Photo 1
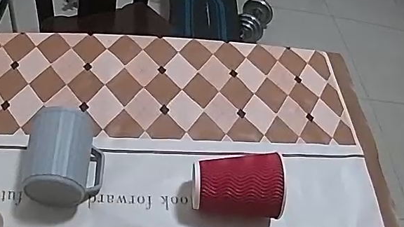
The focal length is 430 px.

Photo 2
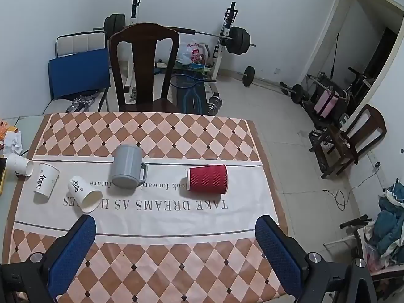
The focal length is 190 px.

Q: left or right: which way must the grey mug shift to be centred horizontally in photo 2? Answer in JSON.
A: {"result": "right"}
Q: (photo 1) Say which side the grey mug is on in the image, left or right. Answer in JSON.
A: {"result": "left"}
